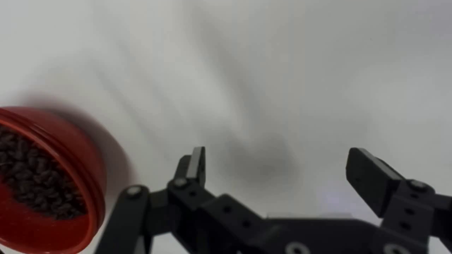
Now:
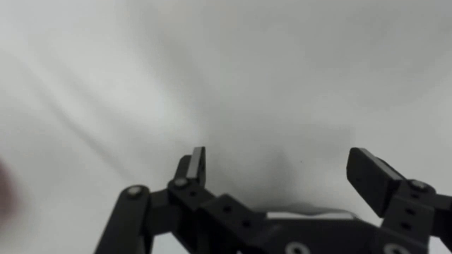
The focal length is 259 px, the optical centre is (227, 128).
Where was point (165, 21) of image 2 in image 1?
[288, 79]
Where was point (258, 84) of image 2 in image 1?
[355, 136]
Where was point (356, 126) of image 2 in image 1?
[437, 182]
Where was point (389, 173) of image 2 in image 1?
on the gripper
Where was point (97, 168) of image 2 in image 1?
hidden
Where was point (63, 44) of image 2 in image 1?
[200, 86]
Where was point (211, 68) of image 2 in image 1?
[316, 119]
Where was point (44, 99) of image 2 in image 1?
[174, 122]
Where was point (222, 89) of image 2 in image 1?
[322, 135]
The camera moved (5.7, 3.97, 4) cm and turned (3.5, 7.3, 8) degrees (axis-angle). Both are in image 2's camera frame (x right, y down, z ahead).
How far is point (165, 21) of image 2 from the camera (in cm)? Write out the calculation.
Match in image 1: (288, 79)
Lens distortion: small
Corrected for the turn = (288, 79) rotated by (-3.5, -7.3, -8) degrees = (248, 91)
Parallax in x = 248 − 165 = 83 px
Pixels from centre = 248 − 227 = 21 px
Depth = (focal length × move right − pixels from centre × move ahead) ÷ parallax = (259 × 5.7 − 21 × 4) ÷ 83 = (1476.3 − 84) ÷ 83 = 1392.3 ÷ 83 = 16.8 cm
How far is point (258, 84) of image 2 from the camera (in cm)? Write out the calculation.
Match in image 1: (355, 136)
Lens distortion: small
Corrected for the turn = (355, 136) rotated by (-3.5, -7.3, -8) degrees = (317, 136)
Parallax in x = 317 − 258 = 59 px
Pixels from centre = 317 − 227 = 90 px
Depth = (focal length × move right − pixels from centre × move ahead) ÷ parallax = (259 × 5.7 − 90 × 4) ÷ 59 = (1476.3 − 360) ÷ 59 = 1116.3 ÷ 59 = 18.9 cm
